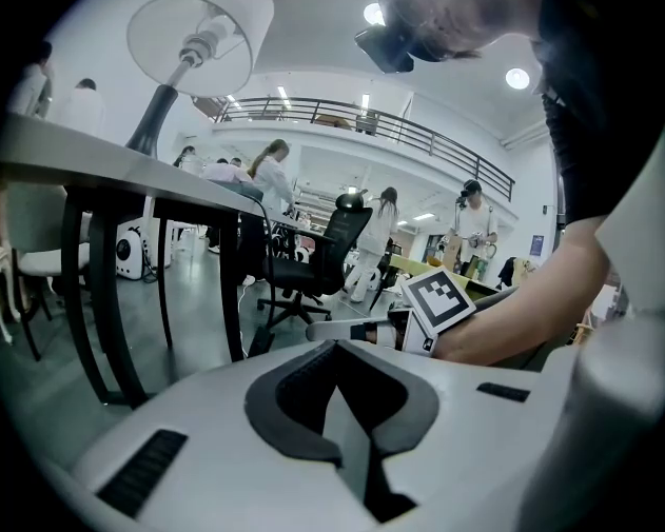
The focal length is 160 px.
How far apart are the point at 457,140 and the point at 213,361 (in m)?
5.341

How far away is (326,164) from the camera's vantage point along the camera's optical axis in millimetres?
3528

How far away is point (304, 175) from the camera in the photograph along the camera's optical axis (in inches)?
176.01

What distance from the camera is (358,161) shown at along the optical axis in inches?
113.64

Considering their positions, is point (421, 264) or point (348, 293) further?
point (348, 293)

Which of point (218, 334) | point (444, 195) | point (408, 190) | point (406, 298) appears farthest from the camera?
point (408, 190)

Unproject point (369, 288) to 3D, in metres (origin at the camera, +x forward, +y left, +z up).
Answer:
(2.804, -0.659, -0.398)

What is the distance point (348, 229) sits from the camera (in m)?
1.146

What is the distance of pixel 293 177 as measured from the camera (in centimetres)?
276.7

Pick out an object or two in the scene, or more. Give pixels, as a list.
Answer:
- lamp (195,42)
- table (124,177)

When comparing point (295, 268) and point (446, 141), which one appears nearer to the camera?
point (295, 268)

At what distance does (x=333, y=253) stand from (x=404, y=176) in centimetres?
293.4

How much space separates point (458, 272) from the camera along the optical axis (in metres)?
1.019

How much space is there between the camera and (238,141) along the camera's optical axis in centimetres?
278.7

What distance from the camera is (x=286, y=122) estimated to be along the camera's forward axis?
8.104ft

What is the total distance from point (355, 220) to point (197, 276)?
168.0 centimetres

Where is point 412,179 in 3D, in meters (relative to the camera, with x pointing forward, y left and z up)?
(2.905, -1.680, 1.817)

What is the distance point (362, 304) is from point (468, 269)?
131.0 centimetres
